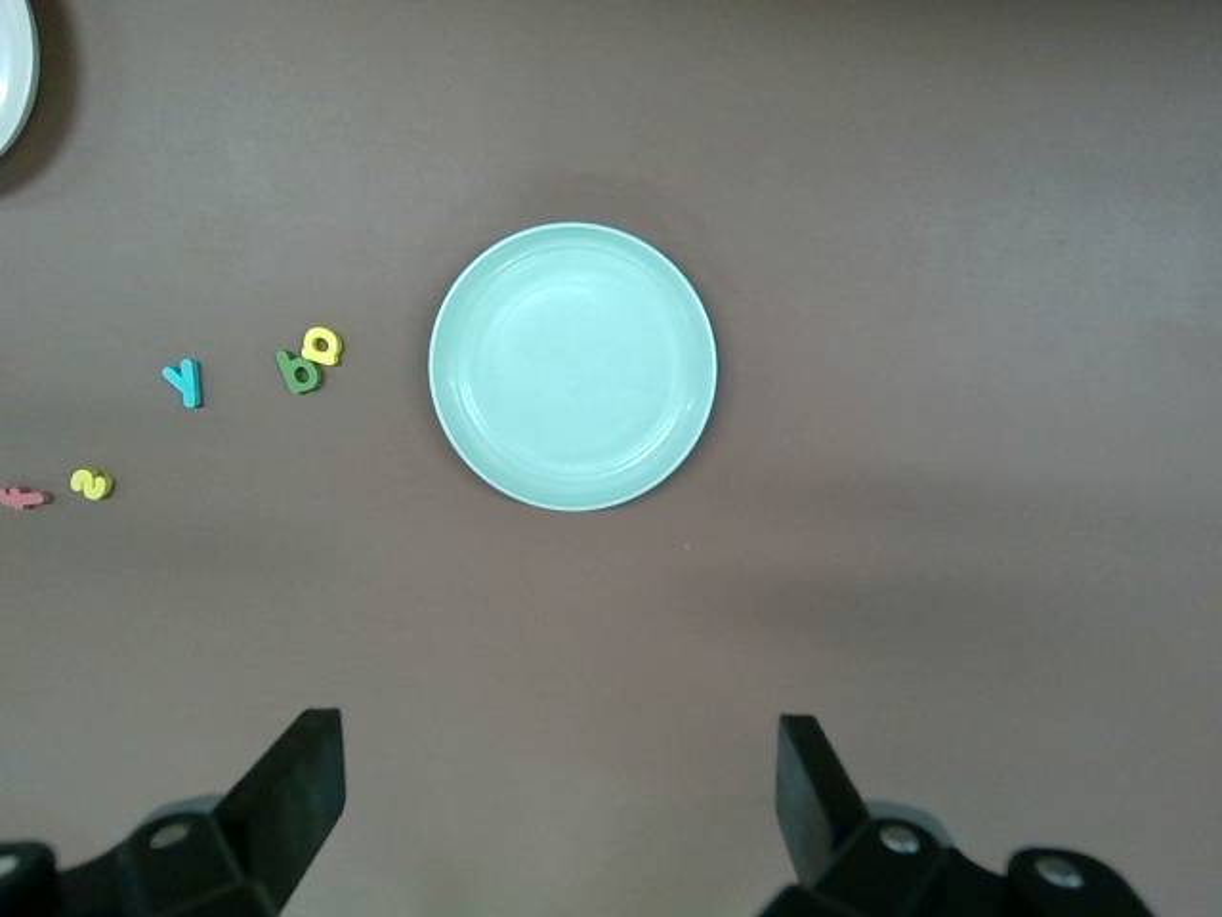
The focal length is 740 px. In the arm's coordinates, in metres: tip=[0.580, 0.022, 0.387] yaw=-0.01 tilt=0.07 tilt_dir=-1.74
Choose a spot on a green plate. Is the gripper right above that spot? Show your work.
Green plate: at (569, 352)
Spot straight below the gripper: (601, 449)
Offset right in the picture ≈ -0.022 m
Offset up in the picture ≈ 0.071 m
Picture right, in the arm's axes = (cos(yaw), sin(yaw)) = (cos(-0.01), sin(-0.01)) = (1.000, -0.010)
Picture up, in the arm's axes = (-sin(yaw), cos(yaw)) = (0.010, 1.000)
Move = offset right * picture right + offset up * picture up = -0.022 * (1.000, -0.010) + 0.071 * (0.010, 1.000) = (-0.021, 0.071) m
Target = tip + move = (0.580, 0.022) + (-0.021, 0.071) = (0.559, 0.093) m
Length of the move = sqrt((-0.021)^2 + 0.071^2) = 0.074 m
Lined up (within 0.02 m)? 0.074 >= 0.02, so no
